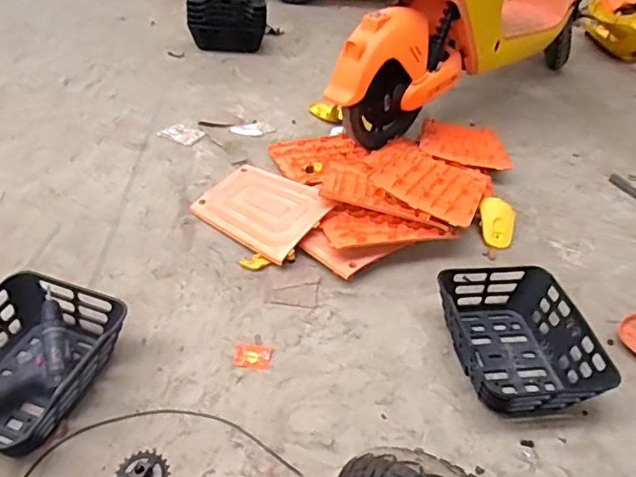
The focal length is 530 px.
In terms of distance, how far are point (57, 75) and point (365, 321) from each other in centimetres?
148.4

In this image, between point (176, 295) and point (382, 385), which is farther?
point (176, 295)

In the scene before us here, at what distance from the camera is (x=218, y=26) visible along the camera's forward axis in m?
2.114

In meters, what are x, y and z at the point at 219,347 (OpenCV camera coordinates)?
(-0.203, 0.223, 1.078)

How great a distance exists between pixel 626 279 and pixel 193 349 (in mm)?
1100

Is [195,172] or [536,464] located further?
[195,172]

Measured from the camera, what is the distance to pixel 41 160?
149.1 cm

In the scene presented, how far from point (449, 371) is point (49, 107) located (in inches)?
59.11

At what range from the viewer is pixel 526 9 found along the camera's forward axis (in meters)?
2.042

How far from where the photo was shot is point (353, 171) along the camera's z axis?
1.493 metres

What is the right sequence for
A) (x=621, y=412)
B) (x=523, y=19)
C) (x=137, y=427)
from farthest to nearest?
1. (x=523, y=19)
2. (x=621, y=412)
3. (x=137, y=427)

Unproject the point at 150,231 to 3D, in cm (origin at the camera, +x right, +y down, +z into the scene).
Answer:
(-42.0, -1.7, 131.5)

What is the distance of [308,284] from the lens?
123.1 centimetres

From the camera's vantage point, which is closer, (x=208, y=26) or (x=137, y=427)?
(x=137, y=427)

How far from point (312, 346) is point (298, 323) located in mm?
68

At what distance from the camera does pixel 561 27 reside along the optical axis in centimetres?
205.8

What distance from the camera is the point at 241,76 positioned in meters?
2.014

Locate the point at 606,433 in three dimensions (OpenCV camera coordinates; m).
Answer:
(0.548, 0.370, 1.011)

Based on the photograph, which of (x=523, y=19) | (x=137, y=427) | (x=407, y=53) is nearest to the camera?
(x=137, y=427)

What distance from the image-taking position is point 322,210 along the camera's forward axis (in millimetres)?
1352

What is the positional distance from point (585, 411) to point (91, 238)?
1.151 meters

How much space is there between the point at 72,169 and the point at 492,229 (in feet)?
3.848

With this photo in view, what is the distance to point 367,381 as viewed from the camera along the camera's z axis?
1.051m
